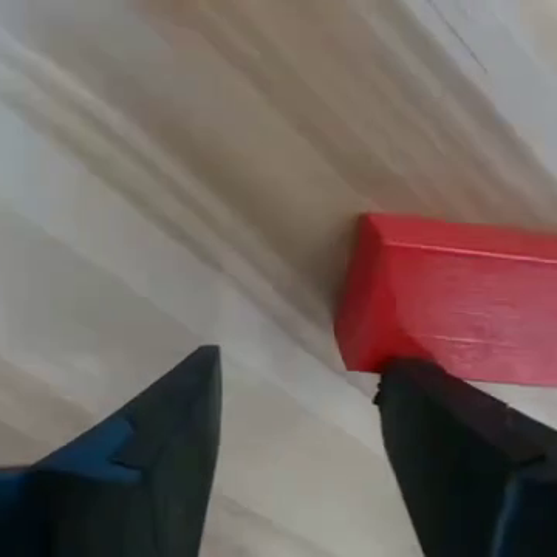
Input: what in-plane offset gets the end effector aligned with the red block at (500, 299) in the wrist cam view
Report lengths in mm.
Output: right by 36; up by 18
